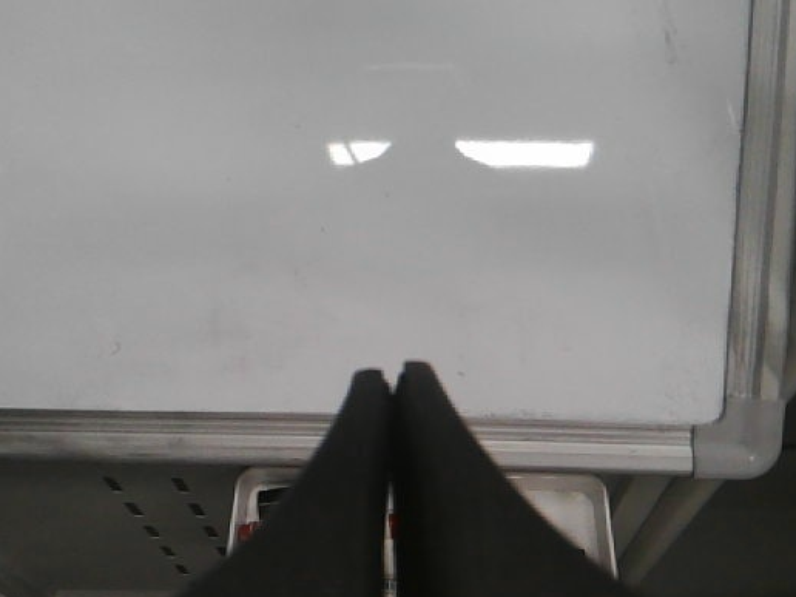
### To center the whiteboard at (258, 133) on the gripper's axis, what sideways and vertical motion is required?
Left by 1.9 in / up by 0.2 in.

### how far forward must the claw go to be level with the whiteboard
Around 6.3 in.

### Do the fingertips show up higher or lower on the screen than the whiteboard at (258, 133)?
Lower.

